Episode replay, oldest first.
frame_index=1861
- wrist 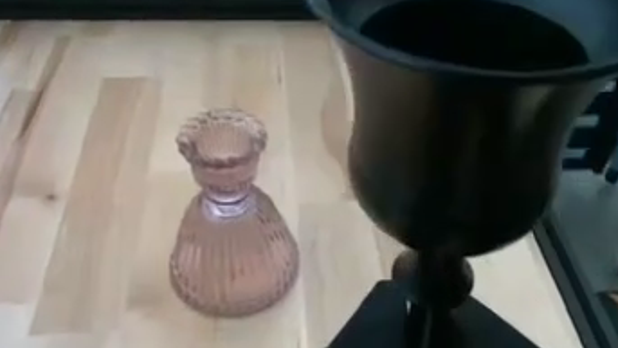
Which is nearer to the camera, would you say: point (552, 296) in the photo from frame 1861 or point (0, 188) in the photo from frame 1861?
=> Point (552, 296) in the photo from frame 1861.
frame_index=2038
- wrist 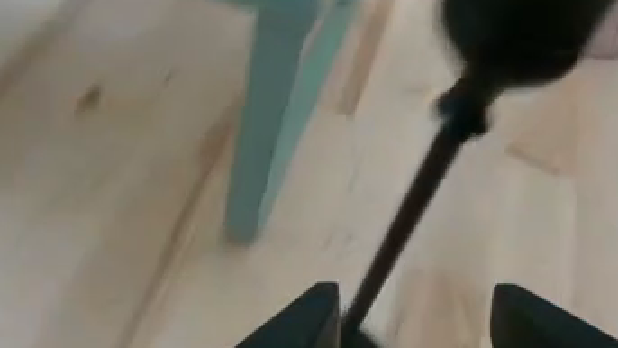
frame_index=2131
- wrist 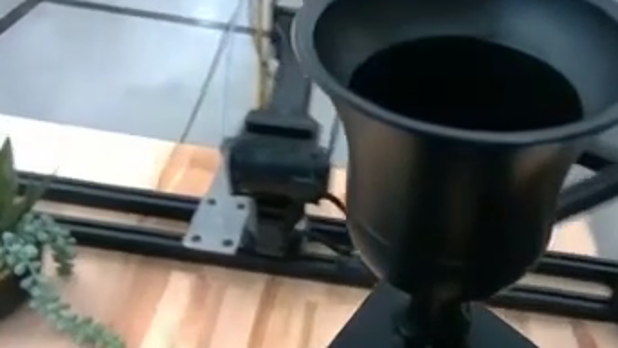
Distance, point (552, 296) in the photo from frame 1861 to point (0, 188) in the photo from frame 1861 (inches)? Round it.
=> 13 inches.
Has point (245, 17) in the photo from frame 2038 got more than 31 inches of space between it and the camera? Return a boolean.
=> False
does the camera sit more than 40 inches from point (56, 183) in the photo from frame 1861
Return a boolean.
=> False
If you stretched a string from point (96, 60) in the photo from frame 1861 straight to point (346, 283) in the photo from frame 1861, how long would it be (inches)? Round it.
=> 11 inches.
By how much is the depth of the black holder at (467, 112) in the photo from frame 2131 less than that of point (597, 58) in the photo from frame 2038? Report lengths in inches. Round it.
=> 12 inches.
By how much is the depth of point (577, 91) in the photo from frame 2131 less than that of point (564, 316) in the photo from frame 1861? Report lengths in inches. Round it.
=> 8 inches.
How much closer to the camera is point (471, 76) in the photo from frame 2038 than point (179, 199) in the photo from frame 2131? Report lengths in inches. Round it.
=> 20 inches.
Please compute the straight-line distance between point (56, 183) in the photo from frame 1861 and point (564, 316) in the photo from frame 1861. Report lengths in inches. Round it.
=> 12 inches.
